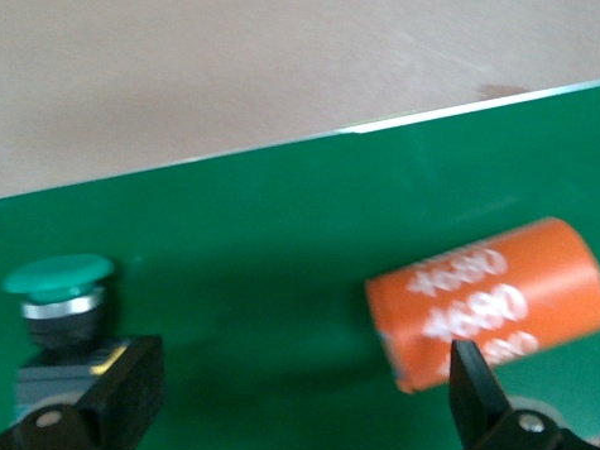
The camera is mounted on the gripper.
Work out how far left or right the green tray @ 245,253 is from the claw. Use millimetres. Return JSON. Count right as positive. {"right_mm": -31}
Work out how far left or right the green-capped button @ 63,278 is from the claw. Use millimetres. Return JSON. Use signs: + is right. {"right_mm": -107}
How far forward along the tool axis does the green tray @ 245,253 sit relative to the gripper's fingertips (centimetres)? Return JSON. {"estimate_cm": 5.3}
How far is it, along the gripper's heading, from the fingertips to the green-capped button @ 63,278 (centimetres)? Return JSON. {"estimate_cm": 4.5}
